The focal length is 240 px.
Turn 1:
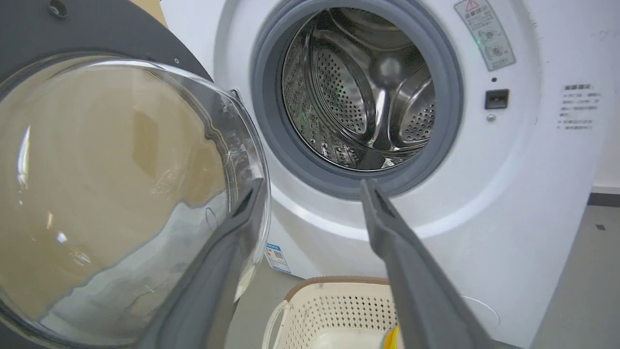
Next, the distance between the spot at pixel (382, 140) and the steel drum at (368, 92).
approximately 158mm
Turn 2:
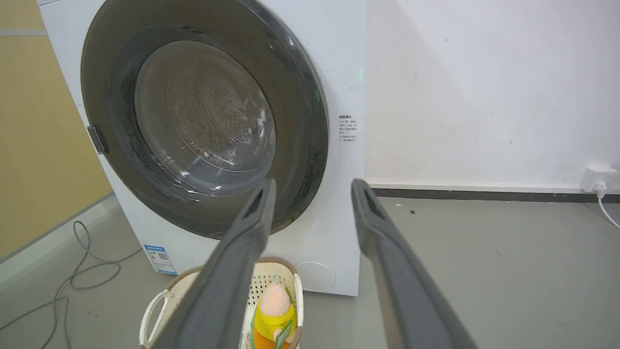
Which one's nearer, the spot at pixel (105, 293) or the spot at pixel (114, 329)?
the spot at pixel (114, 329)
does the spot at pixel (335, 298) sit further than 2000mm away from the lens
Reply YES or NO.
NO
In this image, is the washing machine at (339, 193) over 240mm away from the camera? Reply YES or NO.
YES
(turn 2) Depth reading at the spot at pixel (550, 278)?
approximately 617mm
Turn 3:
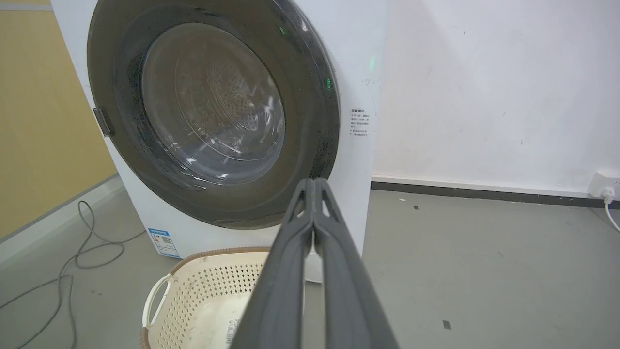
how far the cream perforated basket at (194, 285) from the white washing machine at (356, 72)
approximately 598mm
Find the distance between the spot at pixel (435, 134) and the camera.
approximately 871mm
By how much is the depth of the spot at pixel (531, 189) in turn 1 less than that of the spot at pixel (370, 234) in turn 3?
546mm
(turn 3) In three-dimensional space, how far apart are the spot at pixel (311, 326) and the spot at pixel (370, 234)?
approximately 367mm
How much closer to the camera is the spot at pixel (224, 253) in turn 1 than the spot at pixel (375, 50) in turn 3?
261mm
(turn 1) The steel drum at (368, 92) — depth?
approximately 707mm
